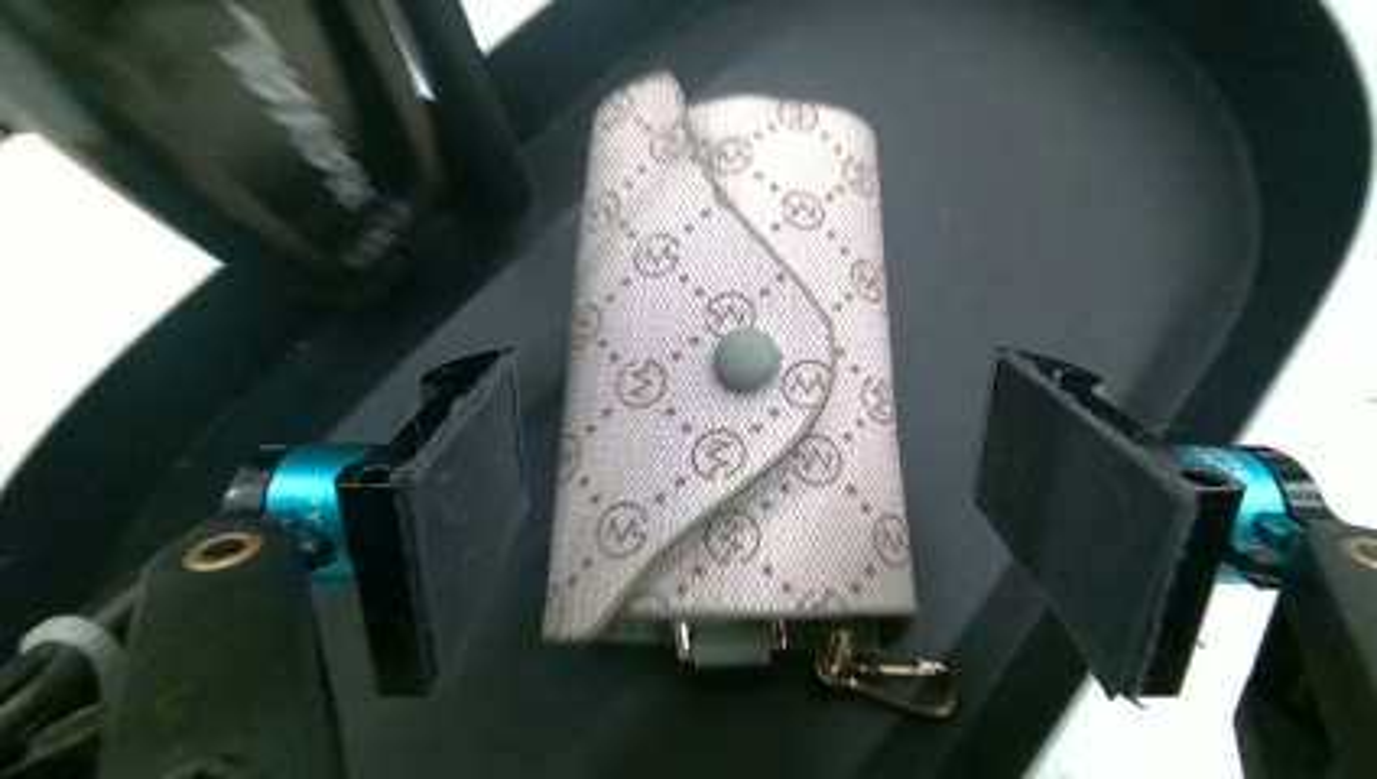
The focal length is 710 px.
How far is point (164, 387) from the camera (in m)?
0.133
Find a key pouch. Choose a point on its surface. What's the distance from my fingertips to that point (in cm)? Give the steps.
Where the fingertips would meet: pixel (748, 436), depth ≈ 11.4 cm
Key pouch: pixel (732, 374), depth ≈ 11.3 cm
Forward = object depth − fingertip depth = 11.3 − 11.4 = -0.1 cm
Right of the fingertips ≈ -0.3 cm
Down from the fingertips ≈ -1.0 cm
Distance = √(forward² + right² + down²) = √((-0.1)² + (-0.3)² + (-1.0)²) = 1.0 cm
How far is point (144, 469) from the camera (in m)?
0.137
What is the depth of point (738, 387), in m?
0.113
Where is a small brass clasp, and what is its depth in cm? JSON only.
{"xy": [884, 673], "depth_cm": 12.7}
